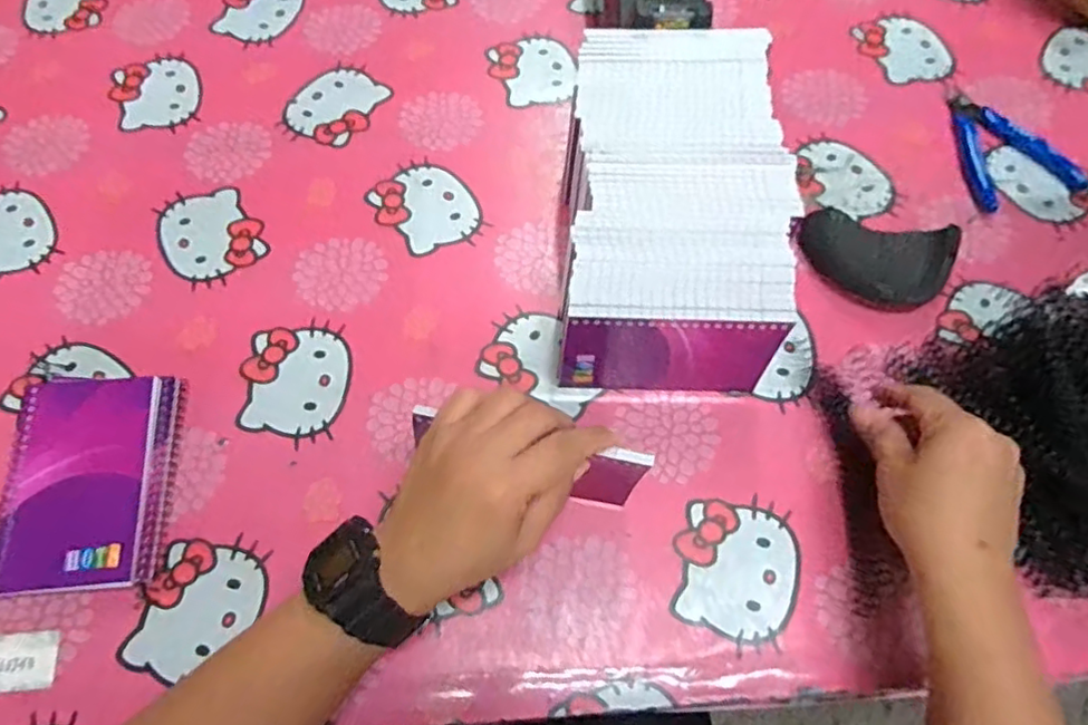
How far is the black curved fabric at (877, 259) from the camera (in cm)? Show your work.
Endpoints: (793, 236), (956, 259)
Actual size ≈ 11.7 cm
Size in pixels = √((956 − 793)² + (259 − 236)²) = 165 px
Focal length ≈ 690 px
Distance from the camera = focal length × actual size ÷ size in pixels = 690 × 11.7 ÷ 165 = 48.9 cm
